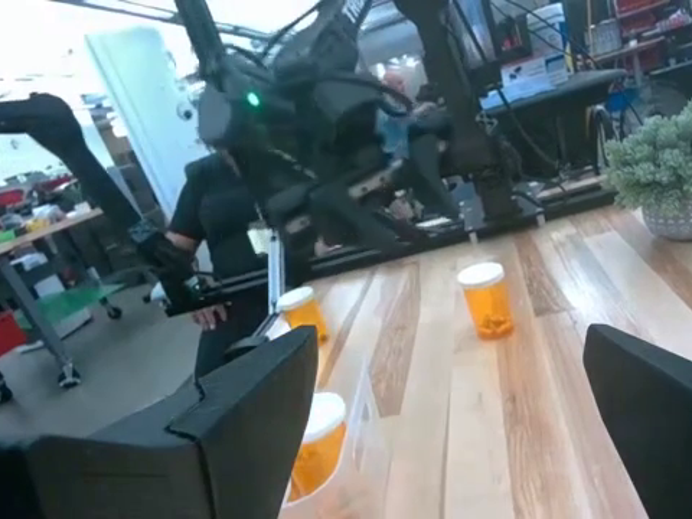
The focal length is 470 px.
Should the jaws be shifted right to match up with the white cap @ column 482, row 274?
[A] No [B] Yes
[B]
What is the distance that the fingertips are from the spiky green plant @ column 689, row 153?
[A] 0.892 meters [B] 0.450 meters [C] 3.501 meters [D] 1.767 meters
[B]
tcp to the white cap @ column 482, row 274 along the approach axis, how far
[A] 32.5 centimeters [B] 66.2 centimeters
[A]
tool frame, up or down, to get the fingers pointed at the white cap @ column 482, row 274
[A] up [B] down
[B]
